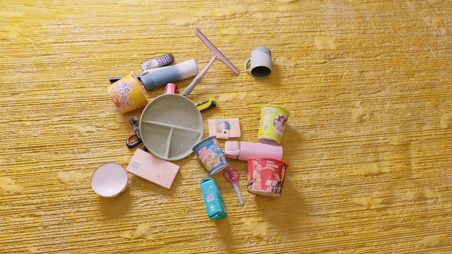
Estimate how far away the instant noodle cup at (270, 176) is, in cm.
105.7
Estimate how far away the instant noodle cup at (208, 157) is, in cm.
110.0
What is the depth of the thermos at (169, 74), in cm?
124.9
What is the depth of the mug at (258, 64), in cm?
130.4
